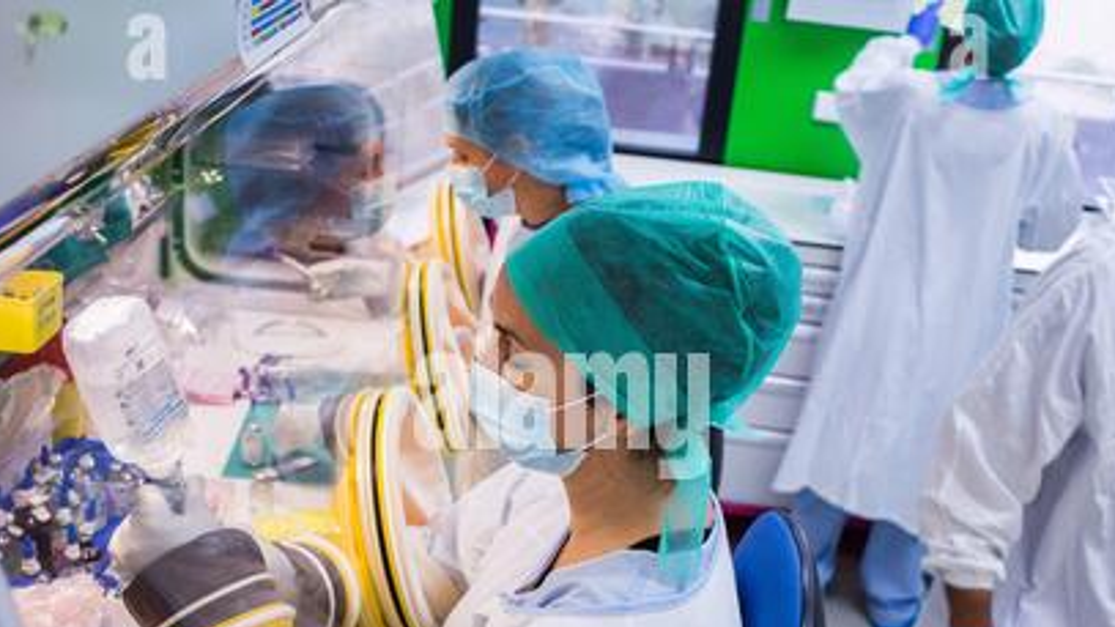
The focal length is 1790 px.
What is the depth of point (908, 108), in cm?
313.2
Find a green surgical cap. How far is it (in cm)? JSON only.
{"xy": [667, 318], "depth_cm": 167.5}
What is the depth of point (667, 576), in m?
1.683
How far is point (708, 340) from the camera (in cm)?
168.8
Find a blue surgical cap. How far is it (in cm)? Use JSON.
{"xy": [538, 119], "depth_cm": 265.0}
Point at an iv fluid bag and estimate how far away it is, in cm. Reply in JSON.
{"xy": [130, 384], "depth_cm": 186.6}
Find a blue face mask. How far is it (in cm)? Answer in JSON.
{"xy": [521, 425], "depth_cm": 176.9}
